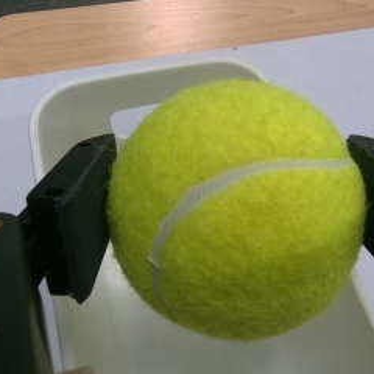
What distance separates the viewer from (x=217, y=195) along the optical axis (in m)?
0.074

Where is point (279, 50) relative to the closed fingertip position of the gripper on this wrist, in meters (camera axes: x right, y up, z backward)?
(0.069, 0.114, -0.182)

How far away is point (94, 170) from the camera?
0.091 m

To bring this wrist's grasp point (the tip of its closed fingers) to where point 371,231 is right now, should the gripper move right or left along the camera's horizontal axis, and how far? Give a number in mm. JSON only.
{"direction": "right", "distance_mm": 41}

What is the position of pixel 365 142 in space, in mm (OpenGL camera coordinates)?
(53, 13, -97)

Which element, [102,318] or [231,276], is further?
[102,318]

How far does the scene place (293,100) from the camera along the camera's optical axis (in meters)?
0.088

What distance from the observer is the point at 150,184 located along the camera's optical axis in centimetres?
8.2

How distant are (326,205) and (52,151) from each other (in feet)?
0.342

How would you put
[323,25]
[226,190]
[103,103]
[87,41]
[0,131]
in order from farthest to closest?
1. [323,25]
2. [87,41]
3. [0,131]
4. [103,103]
5. [226,190]

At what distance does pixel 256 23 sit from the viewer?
33.4cm

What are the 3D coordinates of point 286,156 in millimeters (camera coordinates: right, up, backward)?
(23, 7, -76)

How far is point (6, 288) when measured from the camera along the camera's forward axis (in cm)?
5.9

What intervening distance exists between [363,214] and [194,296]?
0.050 meters

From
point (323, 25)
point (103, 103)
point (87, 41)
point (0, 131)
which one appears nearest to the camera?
point (103, 103)

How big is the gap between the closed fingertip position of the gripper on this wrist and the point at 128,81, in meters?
0.069

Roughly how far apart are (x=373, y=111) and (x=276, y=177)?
23.7cm

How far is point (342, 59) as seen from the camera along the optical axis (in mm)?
286

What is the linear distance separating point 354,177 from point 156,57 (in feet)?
0.862

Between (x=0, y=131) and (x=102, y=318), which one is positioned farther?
(x=0, y=131)

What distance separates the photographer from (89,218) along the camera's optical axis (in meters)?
0.087

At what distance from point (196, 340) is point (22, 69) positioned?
262 millimetres

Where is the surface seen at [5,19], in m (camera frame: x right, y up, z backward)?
(-0.167, 0.155, -0.323)

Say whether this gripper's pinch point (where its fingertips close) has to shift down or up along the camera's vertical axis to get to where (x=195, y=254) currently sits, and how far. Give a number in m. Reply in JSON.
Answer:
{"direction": "down", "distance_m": 0.020}

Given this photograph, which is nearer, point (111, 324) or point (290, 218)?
point (290, 218)

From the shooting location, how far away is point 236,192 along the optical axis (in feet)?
0.241
